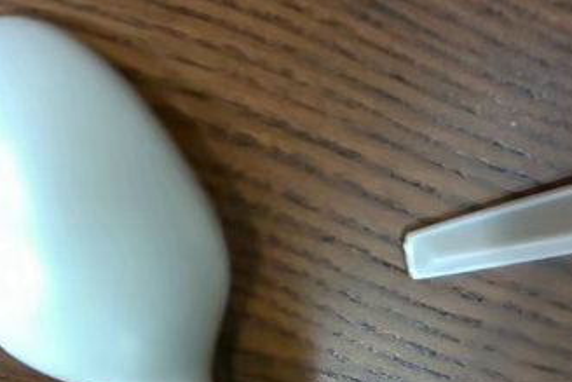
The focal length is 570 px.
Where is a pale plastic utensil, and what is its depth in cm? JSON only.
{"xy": [75, 229], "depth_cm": 6.7}
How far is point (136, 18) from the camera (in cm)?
6.7
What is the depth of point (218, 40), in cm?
6.8
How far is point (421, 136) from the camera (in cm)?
7.5
